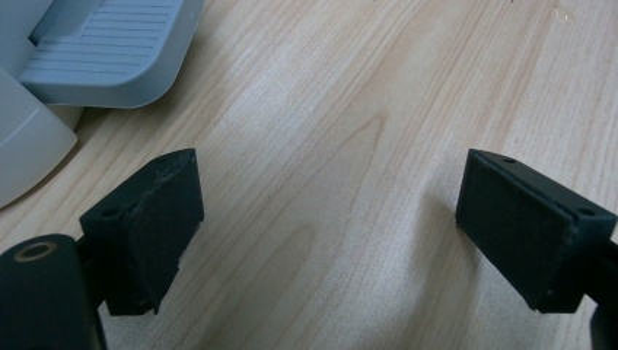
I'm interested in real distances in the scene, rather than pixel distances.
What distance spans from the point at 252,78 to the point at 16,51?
0.069 meters

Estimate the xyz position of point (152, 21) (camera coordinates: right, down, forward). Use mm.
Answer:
(-46, -45, 92)

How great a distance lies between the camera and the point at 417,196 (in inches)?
4.15

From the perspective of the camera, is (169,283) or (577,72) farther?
(577,72)

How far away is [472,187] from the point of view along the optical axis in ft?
0.279

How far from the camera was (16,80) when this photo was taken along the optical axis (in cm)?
8.1

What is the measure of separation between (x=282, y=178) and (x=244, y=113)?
3.0cm

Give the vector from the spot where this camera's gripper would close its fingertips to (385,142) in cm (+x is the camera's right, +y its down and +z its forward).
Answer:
(1.7, -1.4, 0.2)

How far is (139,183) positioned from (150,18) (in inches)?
2.05

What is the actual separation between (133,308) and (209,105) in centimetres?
7.5

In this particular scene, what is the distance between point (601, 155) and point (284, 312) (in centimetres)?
12.3

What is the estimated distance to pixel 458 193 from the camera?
0.106 metres

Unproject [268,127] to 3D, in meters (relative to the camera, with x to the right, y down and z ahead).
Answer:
(-0.015, -0.017, 0.115)

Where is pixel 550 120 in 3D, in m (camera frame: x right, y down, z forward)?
(0.091, -0.021, 0.119)

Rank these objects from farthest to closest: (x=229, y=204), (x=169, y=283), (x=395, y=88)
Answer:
1. (x=395, y=88)
2. (x=229, y=204)
3. (x=169, y=283)

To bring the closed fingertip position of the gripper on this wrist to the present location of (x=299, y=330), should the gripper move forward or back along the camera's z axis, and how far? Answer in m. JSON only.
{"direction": "back", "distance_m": 0.023}

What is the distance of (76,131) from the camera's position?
11.3 centimetres

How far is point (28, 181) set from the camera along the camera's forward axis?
98 millimetres

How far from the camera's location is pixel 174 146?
0.111m

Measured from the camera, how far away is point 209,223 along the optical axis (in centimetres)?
10.1

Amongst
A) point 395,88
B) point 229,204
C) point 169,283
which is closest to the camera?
point 169,283

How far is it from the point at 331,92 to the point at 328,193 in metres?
0.041

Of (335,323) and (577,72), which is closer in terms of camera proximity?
(335,323)

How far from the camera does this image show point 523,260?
71 mm

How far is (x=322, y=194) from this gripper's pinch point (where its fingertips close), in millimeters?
10

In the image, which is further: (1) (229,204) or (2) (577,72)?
(2) (577,72)

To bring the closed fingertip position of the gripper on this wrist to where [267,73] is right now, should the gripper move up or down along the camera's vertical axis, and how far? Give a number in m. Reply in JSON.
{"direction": "up", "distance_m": 0.042}
